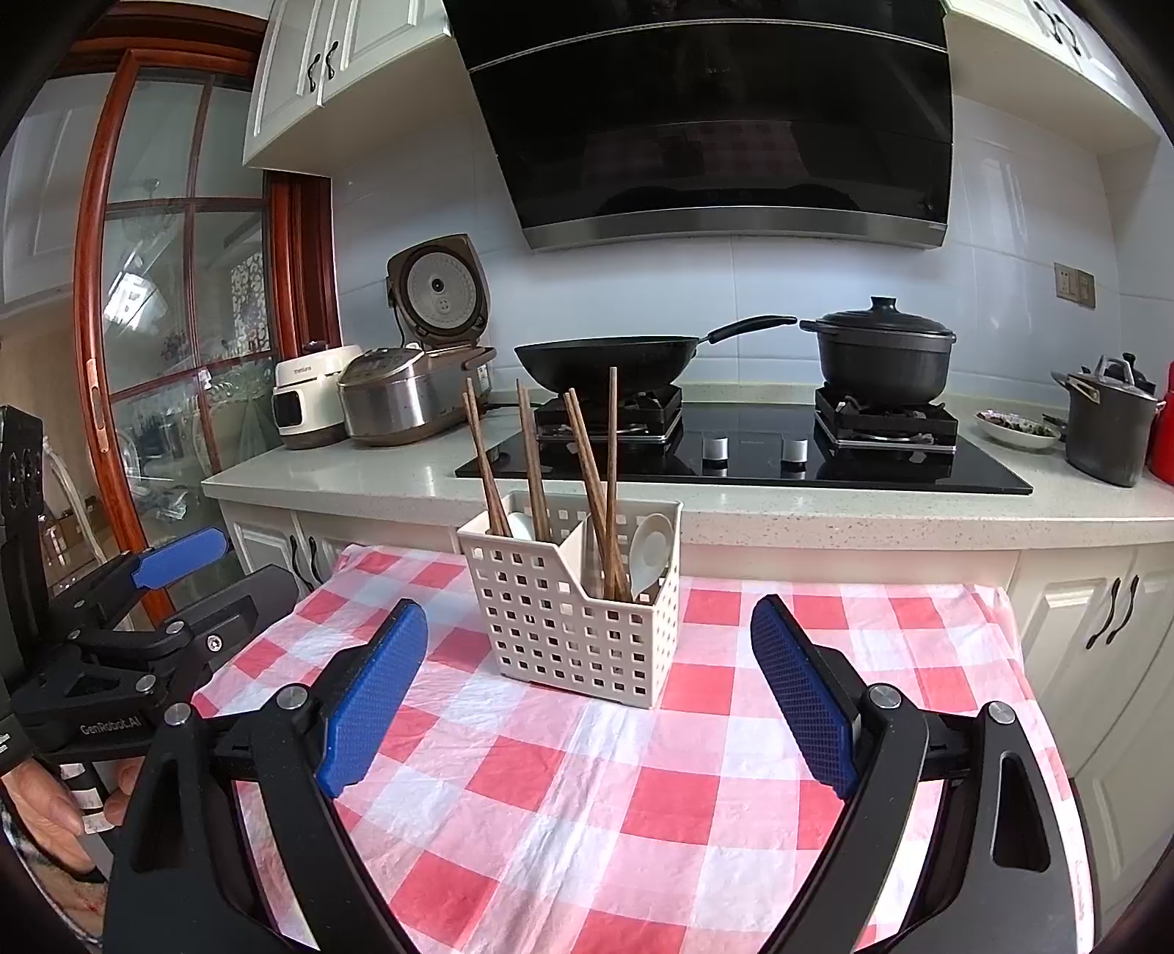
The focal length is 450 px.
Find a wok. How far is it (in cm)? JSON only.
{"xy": [650, 362], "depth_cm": 64.1}
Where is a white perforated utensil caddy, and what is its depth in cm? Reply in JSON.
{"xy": [560, 637], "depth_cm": 32.6}
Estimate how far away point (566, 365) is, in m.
0.661
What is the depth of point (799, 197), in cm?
67.2
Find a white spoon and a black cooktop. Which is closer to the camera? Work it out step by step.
White spoon: pixel (650, 555), depth ~ 35.0 cm
Black cooktop: pixel (756, 428), depth ~ 70.4 cm
Compare the depths: 35.0 < 70.4
Answer: white spoon
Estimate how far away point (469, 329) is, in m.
1.020
